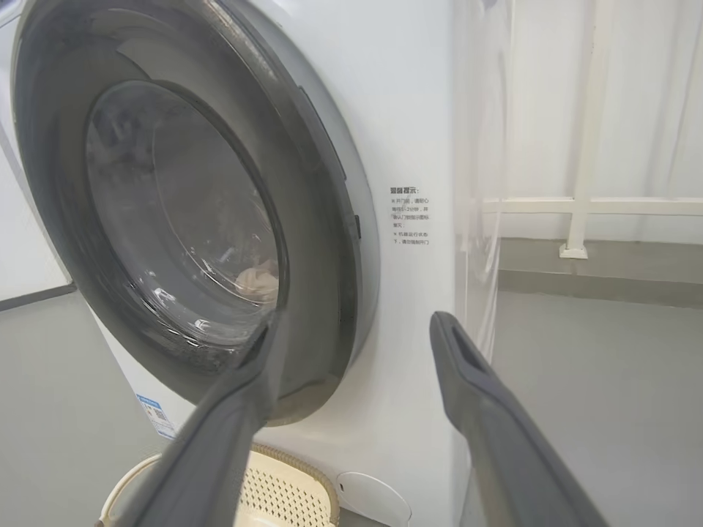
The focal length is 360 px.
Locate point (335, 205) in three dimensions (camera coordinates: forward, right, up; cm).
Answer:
(26.9, -1.4, 4.3)

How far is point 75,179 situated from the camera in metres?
0.433

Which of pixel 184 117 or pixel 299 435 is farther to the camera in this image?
pixel 299 435

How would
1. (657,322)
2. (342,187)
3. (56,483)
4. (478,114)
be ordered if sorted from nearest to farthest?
(342,187) < (478,114) < (56,483) < (657,322)

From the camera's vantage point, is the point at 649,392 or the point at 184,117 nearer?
the point at 184,117

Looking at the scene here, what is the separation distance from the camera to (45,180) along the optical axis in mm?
420

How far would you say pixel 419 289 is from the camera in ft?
1.012

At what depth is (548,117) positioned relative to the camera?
1096mm

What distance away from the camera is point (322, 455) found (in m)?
0.478

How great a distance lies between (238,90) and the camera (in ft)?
0.847

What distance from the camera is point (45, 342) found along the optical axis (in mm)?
1212

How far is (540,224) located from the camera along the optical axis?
121.5cm

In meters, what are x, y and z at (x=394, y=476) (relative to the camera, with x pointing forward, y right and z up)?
(0.434, 0.052, -0.269)

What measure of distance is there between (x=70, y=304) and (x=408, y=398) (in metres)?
1.707

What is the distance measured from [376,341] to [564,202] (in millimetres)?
1003

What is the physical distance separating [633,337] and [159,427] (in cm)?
109.2

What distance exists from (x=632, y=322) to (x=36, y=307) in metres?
2.194

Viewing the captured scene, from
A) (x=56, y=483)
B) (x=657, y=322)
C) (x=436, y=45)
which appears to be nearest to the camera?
(x=436, y=45)

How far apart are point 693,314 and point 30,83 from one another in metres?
1.343

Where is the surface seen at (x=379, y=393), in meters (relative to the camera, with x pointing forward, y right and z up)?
(0.381, 0.029, -0.140)

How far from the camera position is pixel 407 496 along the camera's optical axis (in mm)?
440

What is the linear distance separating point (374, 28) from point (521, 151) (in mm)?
1069
